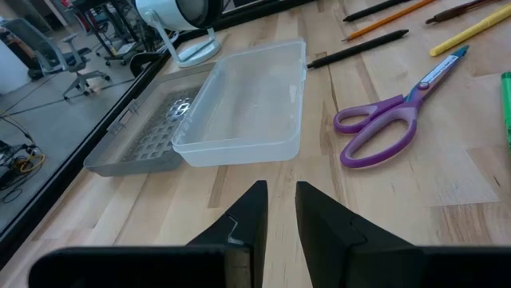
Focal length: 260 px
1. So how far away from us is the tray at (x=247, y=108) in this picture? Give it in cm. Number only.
34.4
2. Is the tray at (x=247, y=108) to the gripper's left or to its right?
left
